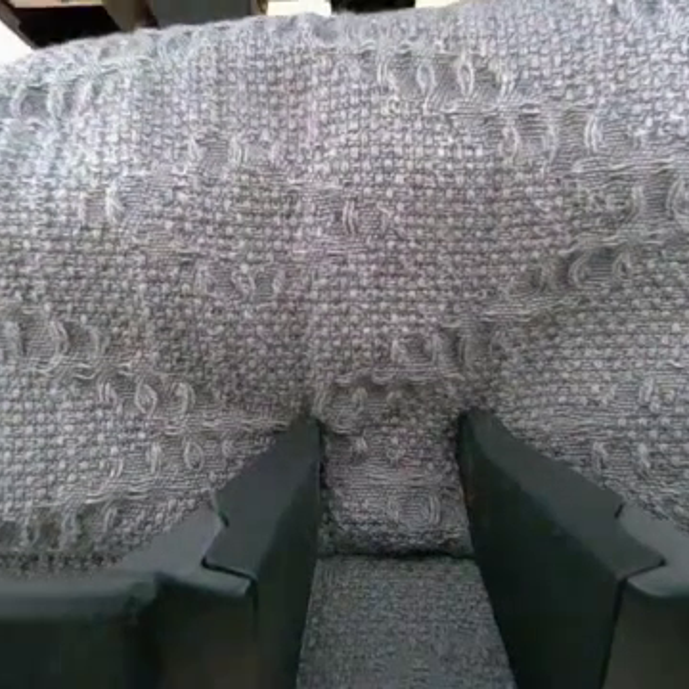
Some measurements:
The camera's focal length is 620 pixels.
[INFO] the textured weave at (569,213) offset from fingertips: right by 29 millimeters, up by 41 millimeters and forward by 11 millimeters
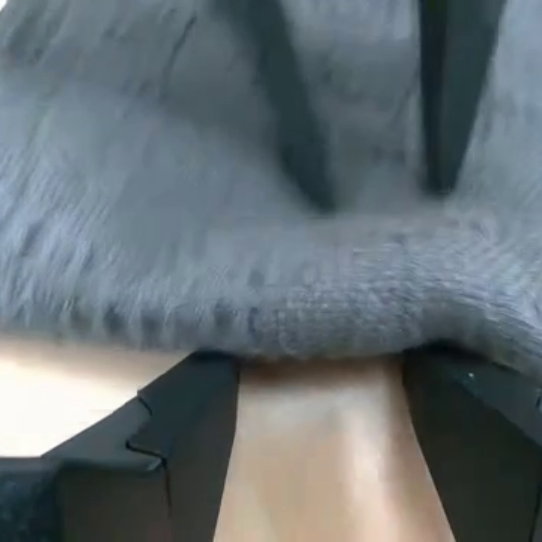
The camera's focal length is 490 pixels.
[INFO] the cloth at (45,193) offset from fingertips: left by 66 millimeters, up by 33 millimeters and forward by 18 millimeters
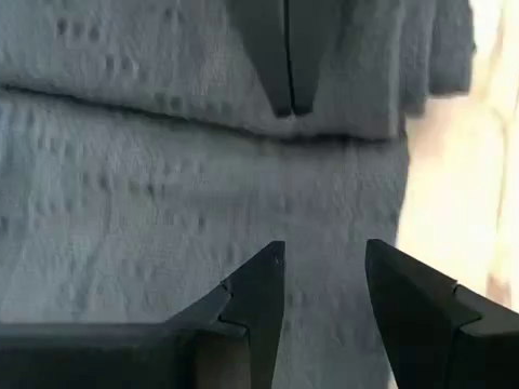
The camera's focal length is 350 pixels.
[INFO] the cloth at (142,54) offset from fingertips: left by 67 millimeters, up by 61 millimeters and forward by 40 millimeters
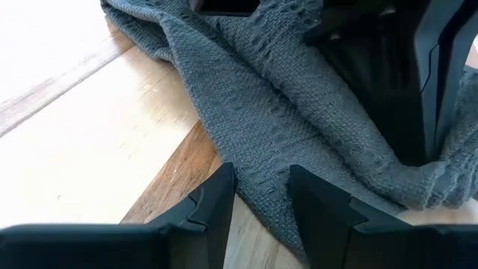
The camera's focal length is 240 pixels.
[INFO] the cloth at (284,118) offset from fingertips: right by 11 millimeters, up by 24 millimeters and forward by 17 millimeters
